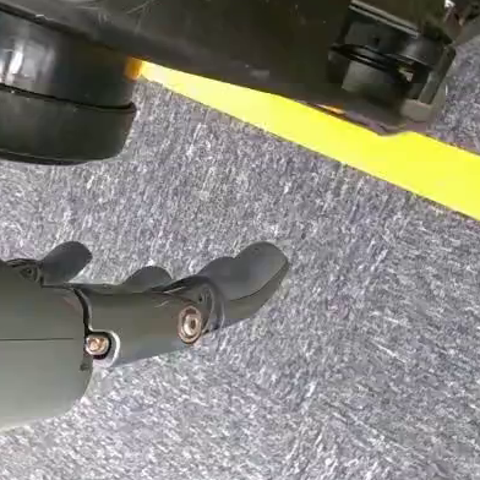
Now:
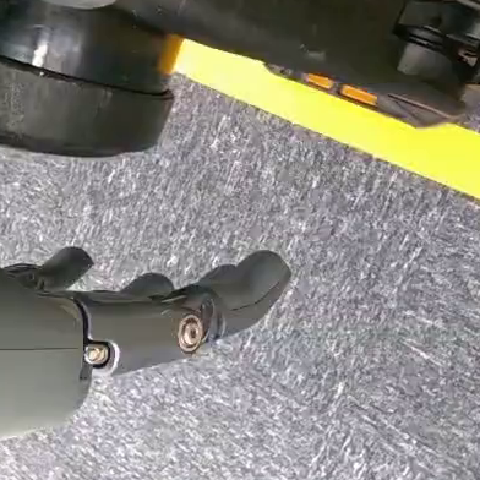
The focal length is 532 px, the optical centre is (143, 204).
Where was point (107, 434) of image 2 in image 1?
[87, 436]
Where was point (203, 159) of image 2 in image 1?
[180, 166]
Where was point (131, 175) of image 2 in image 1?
[110, 181]
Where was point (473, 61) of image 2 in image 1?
[410, 78]
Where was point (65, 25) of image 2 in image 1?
[33, 49]
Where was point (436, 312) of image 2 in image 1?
[401, 312]
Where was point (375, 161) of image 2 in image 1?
[343, 167]
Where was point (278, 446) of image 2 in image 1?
[253, 444]
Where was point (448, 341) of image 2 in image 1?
[413, 339]
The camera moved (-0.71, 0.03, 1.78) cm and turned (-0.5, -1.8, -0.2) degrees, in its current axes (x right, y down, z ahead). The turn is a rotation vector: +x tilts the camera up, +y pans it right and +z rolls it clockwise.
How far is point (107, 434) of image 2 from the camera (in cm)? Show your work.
Same point in image 1: (87, 436)
Lens distortion: small
Without the rotation = (87, 436) rotated by (0.5, 1.8, 0.2) degrees = (103, 430)
Disparity in x = 103 - 107 = -4 px, too small to triangulate
Depth ≈ 84.1 cm
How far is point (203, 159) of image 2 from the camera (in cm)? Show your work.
Same point in image 1: (180, 166)
Lens distortion: small
Without the rotation = (180, 166) rotated by (0.5, 1.8, 0.2) degrees = (197, 161)
Disparity in x = 197 - 203 = -6 px, too small to triangulate
Depth ≈ 69.3 cm
